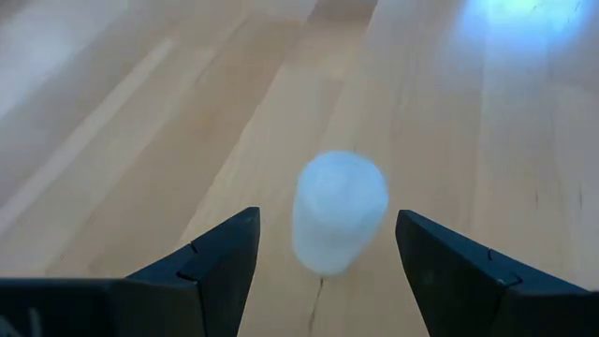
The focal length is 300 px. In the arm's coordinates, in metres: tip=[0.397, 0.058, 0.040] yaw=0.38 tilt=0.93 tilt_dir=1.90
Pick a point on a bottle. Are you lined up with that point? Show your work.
Bottle: at (339, 211)
Where the gripper would land, going straight down: (330, 223)
Gap right in the image: about 0.003 m
Gap up in the image: about 0.001 m
Image right, in the arm's axes = (cos(yaw), sin(yaw)) = (cos(0.38), sin(0.38)) = (0.929, 0.371)
Image up, in the arm's axes = (-sin(yaw), cos(yaw)) = (-0.371, 0.929)
Move = gap right * image right + gap up * image up = 0.003 * (0.929, 0.371) + 0.001 * (-0.371, 0.929) = (0.002, 0.002) m
New position = tip + move = (0.397, 0.058) + (0.002, 0.002) = (0.399, 0.060) m
Distance to move = sqrt(0.002^2 + 0.002^2) = 0.003 m
Lined up (within 0.02 m)? 0.003 < 0.02, so yes
